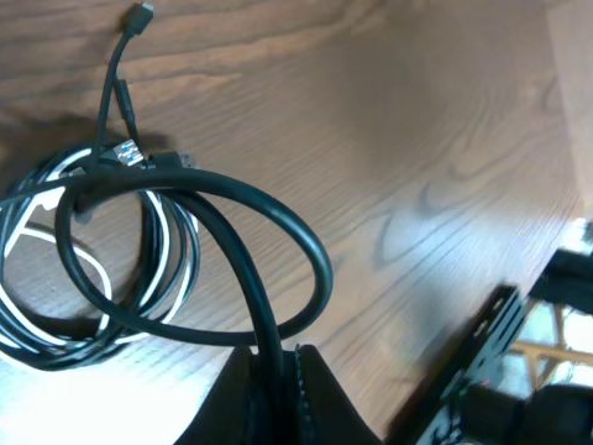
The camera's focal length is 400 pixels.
Of the two, the spot at x=535, y=109 and the spot at x=82, y=26, which one is farther back?
spot at x=535, y=109
Of the two, the spot at x=132, y=281 and the spot at x=430, y=366, which one is farther back?
spot at x=430, y=366
Tell me the distance between the camera and the spot at x=294, y=249. [centimeters] Leave out the unit.
34.2
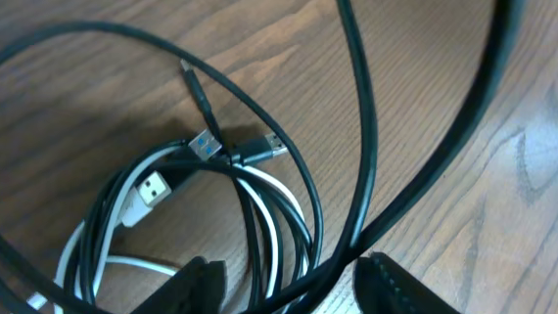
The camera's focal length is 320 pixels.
Of the two, the spot at x=76, y=265 and the spot at x=381, y=85, which one is farther back?
spot at x=381, y=85
Of the two, the spot at x=311, y=0 and the spot at x=206, y=199, which one is farther back?
spot at x=311, y=0
Tell me the distance between the camera and the spot at x=406, y=217. [centimeters] Leave out the unit.
21.5
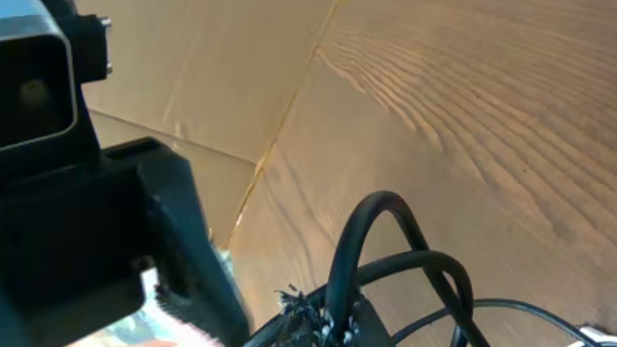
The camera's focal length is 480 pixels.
Of the two, the spot at x=324, y=254 and the spot at x=414, y=283, which one is farther back?
spot at x=324, y=254
Of the two, the spot at x=496, y=281 and the spot at x=169, y=49, which one is farther back?
spot at x=169, y=49
Tell me the distance between the camera and the spot at x=332, y=15. [centimeters] Leave out the unit.
91.3
